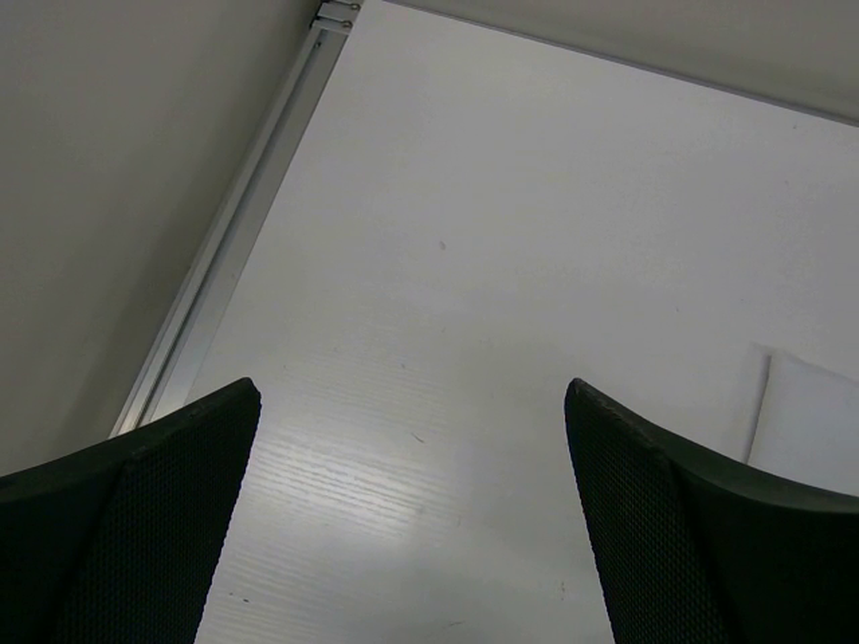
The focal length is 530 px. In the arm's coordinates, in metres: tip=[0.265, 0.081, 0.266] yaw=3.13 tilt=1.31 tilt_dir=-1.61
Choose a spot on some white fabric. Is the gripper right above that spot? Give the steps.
White fabric: at (807, 436)
Going straight down, the gripper lands at: (386, 495)
Offset right in the picture ≈ 0.342 m
Offset up in the picture ≈ 0.052 m
Picture right, in the arm's axes = (cos(yaw), sin(yaw)) = (cos(3.13), sin(3.13)) = (-1.000, 0.012)
Picture up, in the arm's axes = (-sin(yaw), cos(yaw)) = (-0.012, -1.000)
Move = offset right × picture right + offset up × picture up = 0.342 × (-1.000, 0.012) + 0.052 × (-0.012, -1.000) = (-0.343, -0.048) m
New position = tip + move = (0.265, 0.081) + (-0.343, -0.048) = (-0.078, 0.033) m
Distance to move = √((-0.343)² + (-0.048)²) = 0.346 m
Lined up (within 0.02 m)? 0.346 ≥ 0.02, so no
